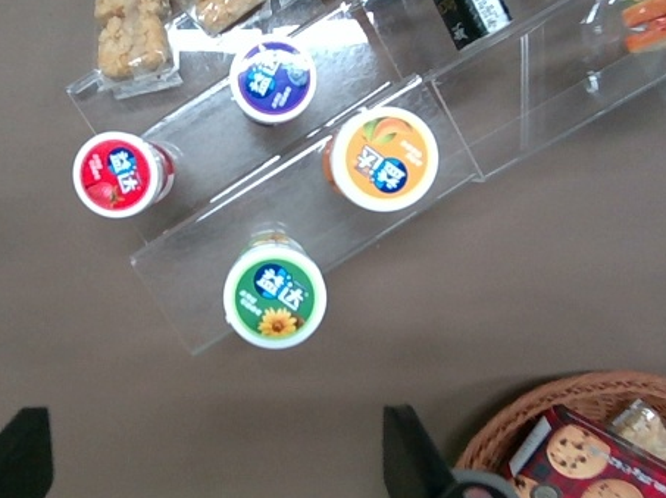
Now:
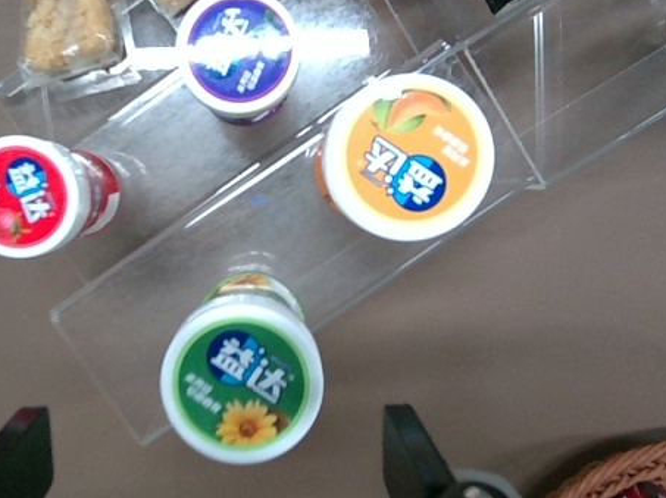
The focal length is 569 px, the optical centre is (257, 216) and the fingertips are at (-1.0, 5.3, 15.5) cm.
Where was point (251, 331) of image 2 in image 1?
[282, 264]
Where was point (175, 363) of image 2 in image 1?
[233, 284]
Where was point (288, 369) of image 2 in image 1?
[305, 289]
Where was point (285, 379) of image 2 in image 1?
[303, 295]
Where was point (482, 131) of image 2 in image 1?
[431, 144]
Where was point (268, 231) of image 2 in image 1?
[288, 205]
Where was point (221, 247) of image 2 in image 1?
[254, 215]
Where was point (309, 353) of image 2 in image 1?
[318, 281]
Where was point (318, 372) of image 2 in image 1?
[323, 293]
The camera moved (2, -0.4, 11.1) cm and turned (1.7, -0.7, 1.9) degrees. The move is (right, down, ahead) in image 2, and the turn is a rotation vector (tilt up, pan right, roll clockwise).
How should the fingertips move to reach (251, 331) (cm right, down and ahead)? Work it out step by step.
In image 1: (282, 264)
Lens distortion: small
With the camera's turn undone = (282, 264) rotated by (-1.7, 0.7, -1.9) degrees = (291, 280)
Disparity in y = 280 - 331 = -51 px
Pixels from centre = 280 - 216 = 64 px
Depth = (focal length * move down - pixels from centre * move ahead) / disparity = (569 * (-0.4) - 64 * 11.1) / (-51) = (-227.6 - 710.4) / (-51) = -938 / (-51) = 18.4 cm
Right of the camera = (x - centre x) * depth / focal length = (251 - 257) * 18.4 / 569 = -0.2 cm
Down from the camera = (y - centre y) * depth / focal length = (331 - 216) * 18.4 / 569 = 3.7 cm
Offset = (right, down, depth) - fingertips = (-0.2, 3.7, 18.4) - (-1.0, 5.3, 15.5) = (0.8, -1.6, 2.9) cm
Between the fingers? no
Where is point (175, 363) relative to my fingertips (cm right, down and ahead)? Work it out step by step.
In image 1: (233, 284)
Lens distortion: small
With the camera's turn undone = (233, 284) rotated by (-1.7, 0.7, -1.9) degrees = (242, 302)
Disparity in x = 242 - 175 = 67 px
Pixels from centre = 242 - 257 = -15 px
Depth = (focal length * move right - pixels from centre * move ahead) / disparity = (569 * 2 - (-15) * 11.1) / 67 = (1138 - (-166.5)) / 67 = 1304.5 / 67 = 19.5 cm
Right of the camera = (x - centre x) * depth / focal length = (175 - 257) * 19.5 / 569 = -2.8 cm
Down from the camera = (y - centre y) * depth / focal length = (363 - 216) * 19.5 / 569 = 5.0 cm
Offset = (right, down, depth) - fingertips = (-2.8, 5.0, 19.5) - (-1.0, 5.3, 15.5) = (-1.8, -0.3, 4.0) cm
Between the fingers? no
